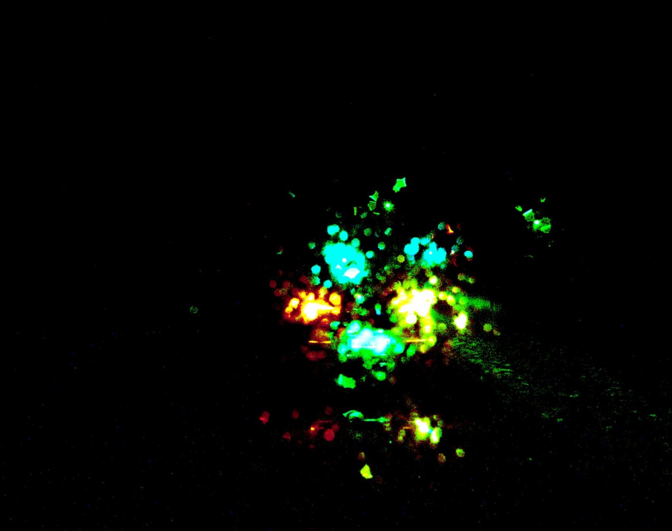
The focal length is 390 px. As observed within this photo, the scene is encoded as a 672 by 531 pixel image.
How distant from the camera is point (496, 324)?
908 cm

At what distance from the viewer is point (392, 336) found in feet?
16.0

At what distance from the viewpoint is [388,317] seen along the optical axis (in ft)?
16.1

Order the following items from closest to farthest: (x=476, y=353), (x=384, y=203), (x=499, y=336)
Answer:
(x=476, y=353) → (x=499, y=336) → (x=384, y=203)

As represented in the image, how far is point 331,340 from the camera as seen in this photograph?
4.95 m

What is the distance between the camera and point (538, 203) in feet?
56.9

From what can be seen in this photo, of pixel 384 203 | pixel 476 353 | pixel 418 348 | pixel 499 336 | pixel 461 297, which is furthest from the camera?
pixel 384 203

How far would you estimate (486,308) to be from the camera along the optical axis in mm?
10976

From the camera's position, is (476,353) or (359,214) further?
(359,214)

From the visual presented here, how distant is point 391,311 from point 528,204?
51.6 feet

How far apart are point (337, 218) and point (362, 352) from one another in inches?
1825

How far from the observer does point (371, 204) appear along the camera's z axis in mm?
49575

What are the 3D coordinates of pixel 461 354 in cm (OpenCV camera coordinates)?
(211, 147, 652)

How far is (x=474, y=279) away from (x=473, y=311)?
1.25m

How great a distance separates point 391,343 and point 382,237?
4462cm

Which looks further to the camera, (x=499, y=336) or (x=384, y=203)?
(x=384, y=203)

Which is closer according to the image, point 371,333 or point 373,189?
point 371,333

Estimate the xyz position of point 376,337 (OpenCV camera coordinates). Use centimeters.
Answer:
(51, 88, 488)

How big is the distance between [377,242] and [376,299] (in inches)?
1757

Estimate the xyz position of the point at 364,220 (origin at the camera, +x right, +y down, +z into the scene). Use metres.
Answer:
(3.73, -5.62, 49.69)

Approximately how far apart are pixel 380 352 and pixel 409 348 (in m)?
0.37

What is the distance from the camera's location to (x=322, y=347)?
4.96 m

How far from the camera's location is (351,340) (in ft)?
16.0
